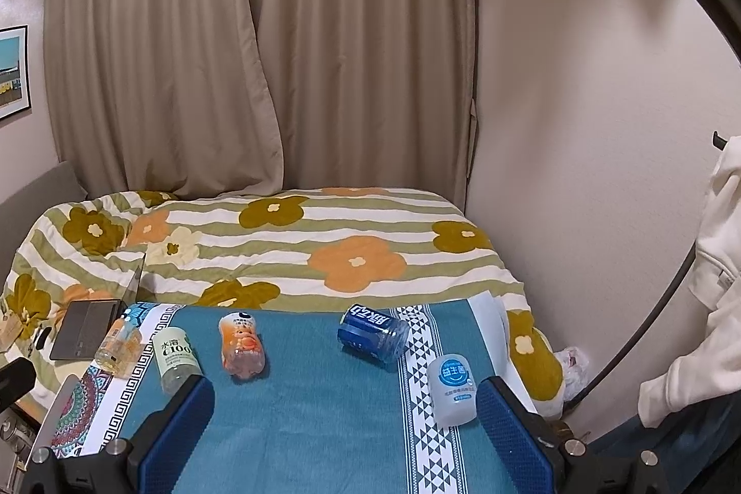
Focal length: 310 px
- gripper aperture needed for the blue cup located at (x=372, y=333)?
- Best guess: 6.7 cm.
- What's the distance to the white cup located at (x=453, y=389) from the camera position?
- It's roughly 33.6 cm from the lens.
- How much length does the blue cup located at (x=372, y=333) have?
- Estimated 9.8 cm.
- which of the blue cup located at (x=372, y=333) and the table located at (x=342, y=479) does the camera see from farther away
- The blue cup is farther.
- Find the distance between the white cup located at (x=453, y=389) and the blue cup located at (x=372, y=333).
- I get 13.2 cm.
